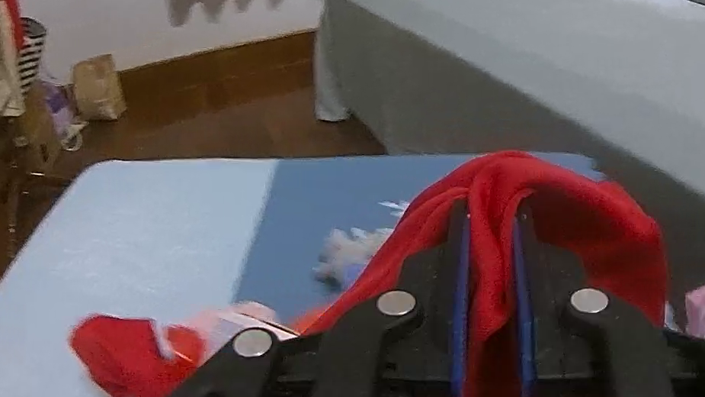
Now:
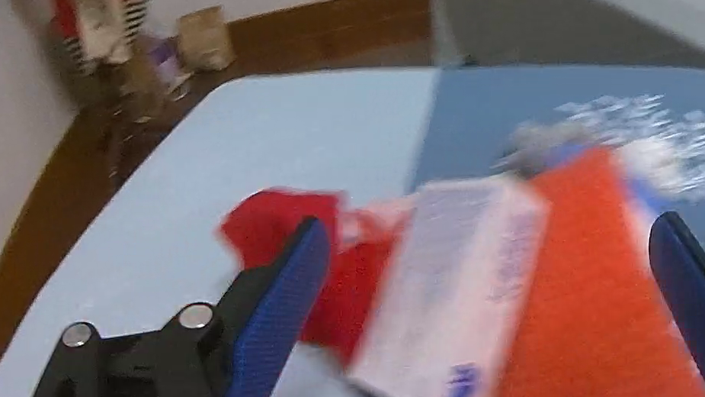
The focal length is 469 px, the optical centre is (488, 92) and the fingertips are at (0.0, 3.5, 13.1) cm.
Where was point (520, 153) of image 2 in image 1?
[329, 264]
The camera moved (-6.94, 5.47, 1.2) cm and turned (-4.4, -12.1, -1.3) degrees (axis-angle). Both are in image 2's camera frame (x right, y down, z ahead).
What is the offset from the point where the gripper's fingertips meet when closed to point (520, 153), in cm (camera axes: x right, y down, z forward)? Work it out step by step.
Match in image 1: (329, 264)
Lens distortion: too large to triangulate
Depth by eye ≈ 31.8 cm
Right of the camera = (x - centre x) × depth / focal length = (520 - 488) × 31.8 / 469 = 2.2 cm
Down from the camera = (y - centre y) × depth / focal length = (153 - 92) × 31.8 / 469 = 4.1 cm
Offset = (right, down, depth) - fingertips = (2.2, 4.1, 31.8) - (0.0, 3.5, 13.1) = (2.2, 0.6, 18.7) cm
If I closed now, would that point be between the fingertips? no
